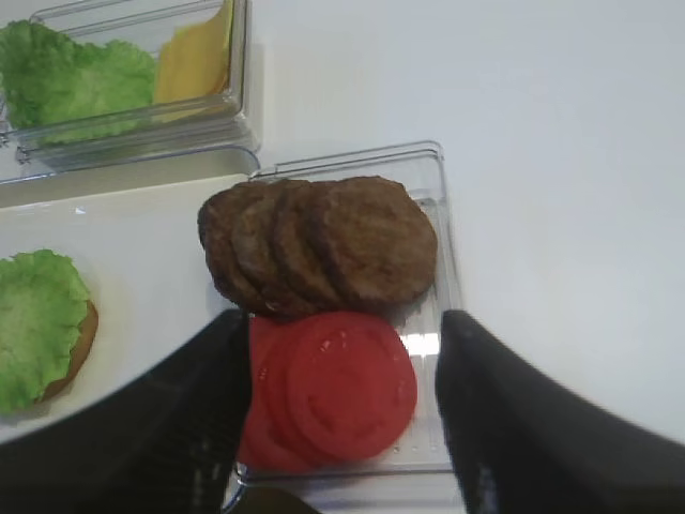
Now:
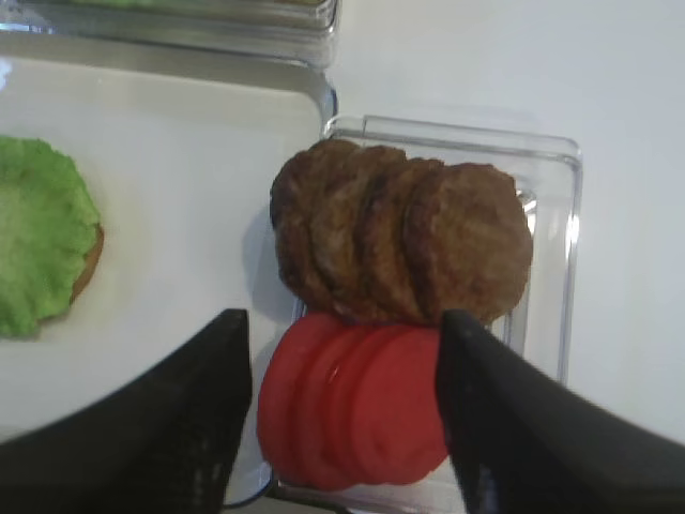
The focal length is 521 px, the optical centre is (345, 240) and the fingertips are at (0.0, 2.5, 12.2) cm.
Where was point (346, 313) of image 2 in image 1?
[277, 309]
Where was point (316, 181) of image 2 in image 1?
[232, 208]
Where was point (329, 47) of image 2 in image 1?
[252, 132]
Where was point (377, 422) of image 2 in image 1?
[316, 397]
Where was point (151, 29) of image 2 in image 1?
[123, 153]
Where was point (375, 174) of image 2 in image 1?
[281, 196]
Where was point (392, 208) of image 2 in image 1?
[294, 214]
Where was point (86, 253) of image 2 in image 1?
[79, 324]
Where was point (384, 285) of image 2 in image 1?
[297, 273]
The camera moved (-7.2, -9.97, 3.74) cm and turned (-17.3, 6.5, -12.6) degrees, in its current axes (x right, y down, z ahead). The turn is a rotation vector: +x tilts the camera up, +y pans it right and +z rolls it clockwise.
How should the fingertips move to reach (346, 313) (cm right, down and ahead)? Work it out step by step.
Match in image 1: (277, 309)
Lens distortion: small
With the camera's turn undone = (277, 309) rotated by (17.3, -6.5, 12.6) degrees = (218, 127)
Disparity in y = 127 - 313 = -186 px
Pixels from centre = 127 - 240 = -113 px
Depth = (focal length * move down - pixels from centre * move ahead) / disparity = (521 * (-9.97) - (-113) * 3.74) / (-186) = (-5194.37 - (-422.62)) / (-186) = -4771.75 / (-186) = 25.7 cm
Right of the camera = (x - centre x) * depth / focal length = (346 - 345) * 25.7 / 521 = 0.0 cm
Down from the camera = (y - centre y) * depth / focal length = (313 - 240) * 25.7 / 521 = 3.6 cm
Offset = (right, down, depth) - fingertips = (0.0, 3.6, 25.7) - (0.0, 2.5, 12.2) = (0.0, 1.1, 13.5) cm
If I closed now, would that point be between the fingertips? no
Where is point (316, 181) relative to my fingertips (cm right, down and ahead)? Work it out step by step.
Match in image 1: (232, 208)
Lens distortion: small
With the camera's turn undone = (232, 208) rotated by (17.3, -6.5, 12.6) degrees = (186, 5)
Disparity in y = 5 - 181 = -176 px
Pixels from centre = 5 - 240 = -235 px
Depth = (focal length * move down - pixels from centre * move ahead) / disparity = (521 * (-9.97) - (-235) * 3.74) / (-176) = (-5194.37 - (-878.9)) / (-176) = -4315.47 / (-176) = 24.5 cm
Right of the camera = (x - centre x) * depth / focal length = (316 - 345) * 24.5 / 521 = -1.4 cm
Down from the camera = (y - centre y) * depth / focal length = (181 - 240) * 24.5 / 521 = -2.8 cm
Offset = (right, down, depth) - fingertips = (-1.4, -2.8, 24.5) - (0.0, 2.5, 12.2) = (-1.4, -5.3, 12.3) cm
If I closed now, would that point be between the fingertips? no
